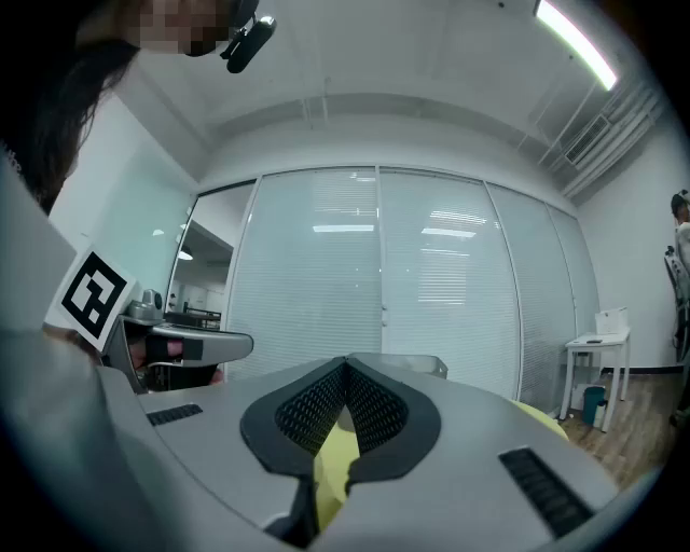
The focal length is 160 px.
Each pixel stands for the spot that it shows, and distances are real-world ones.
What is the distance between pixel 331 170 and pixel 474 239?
4.343 feet

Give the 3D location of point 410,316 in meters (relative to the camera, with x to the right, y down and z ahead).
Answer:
(0.397, 0.249, 0.962)

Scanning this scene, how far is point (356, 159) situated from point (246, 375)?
1.959 metres

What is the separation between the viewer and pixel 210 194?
4.631 ft

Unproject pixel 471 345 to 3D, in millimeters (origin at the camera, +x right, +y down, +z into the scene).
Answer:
(828, 458, 876)

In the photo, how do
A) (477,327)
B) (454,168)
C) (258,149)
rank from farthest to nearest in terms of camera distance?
1. (258,149)
2. (454,168)
3. (477,327)

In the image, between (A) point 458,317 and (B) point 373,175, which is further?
(B) point 373,175

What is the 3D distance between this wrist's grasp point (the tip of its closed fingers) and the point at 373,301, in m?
0.920

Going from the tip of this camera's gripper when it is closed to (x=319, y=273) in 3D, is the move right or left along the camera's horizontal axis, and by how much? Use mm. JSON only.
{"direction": "left", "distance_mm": 169}

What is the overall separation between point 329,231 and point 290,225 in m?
0.308

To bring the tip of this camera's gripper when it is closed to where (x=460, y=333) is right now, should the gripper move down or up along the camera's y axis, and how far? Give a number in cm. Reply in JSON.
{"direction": "down", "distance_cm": 32.0}

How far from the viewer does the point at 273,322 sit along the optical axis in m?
0.998

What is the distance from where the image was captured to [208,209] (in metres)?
1.618

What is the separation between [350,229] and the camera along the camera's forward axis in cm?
113.3

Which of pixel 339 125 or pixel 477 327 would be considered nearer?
pixel 477 327

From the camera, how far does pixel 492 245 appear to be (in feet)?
3.412

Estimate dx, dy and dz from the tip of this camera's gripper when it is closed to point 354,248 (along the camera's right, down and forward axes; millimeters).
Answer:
(60, -243, 989)

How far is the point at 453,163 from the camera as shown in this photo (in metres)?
1.247

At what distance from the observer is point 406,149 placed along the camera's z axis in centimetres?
131.6

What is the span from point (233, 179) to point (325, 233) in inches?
49.85

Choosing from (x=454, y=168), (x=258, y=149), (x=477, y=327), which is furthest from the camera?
(x=258, y=149)

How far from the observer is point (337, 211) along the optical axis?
3.858 ft

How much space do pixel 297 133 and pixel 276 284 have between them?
5.780 feet

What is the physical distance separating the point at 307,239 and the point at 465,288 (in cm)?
115.5

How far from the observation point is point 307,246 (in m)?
1.118

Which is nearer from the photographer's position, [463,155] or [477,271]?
[477,271]

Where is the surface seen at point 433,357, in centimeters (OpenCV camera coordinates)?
(35.9, 33.3, 58.3)
